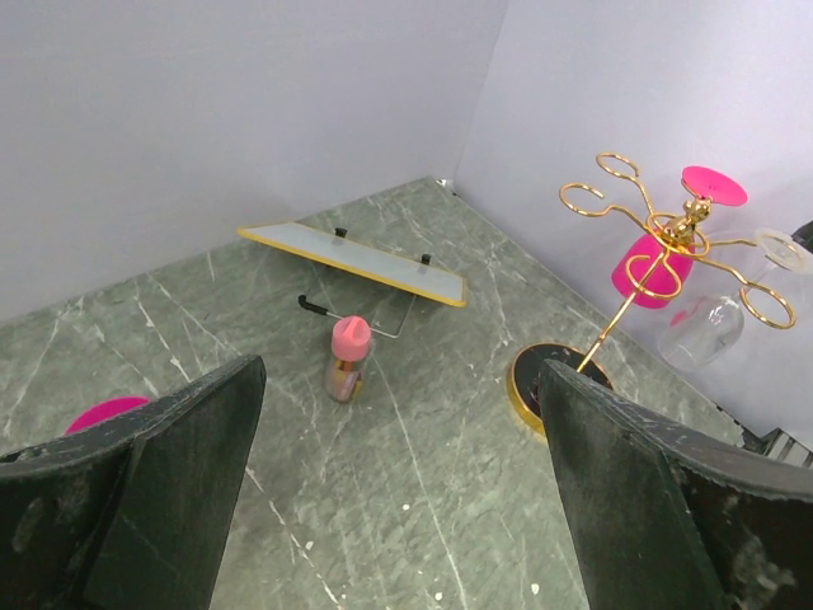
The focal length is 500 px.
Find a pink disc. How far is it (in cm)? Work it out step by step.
Position in the image: (704, 181)
Endpoints: (682, 171), (745, 200)
Span in pixels = √((745 − 682)² + (200 − 171)²) = 69 px
Physical span ≈ 7.5 cm
Depth = focal length × physical span ÷ span in pixels = 500 × 7.5 ÷ 69 = 54.3 cm
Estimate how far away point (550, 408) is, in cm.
14.0
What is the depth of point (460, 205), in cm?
96.5
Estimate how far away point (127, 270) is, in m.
0.68
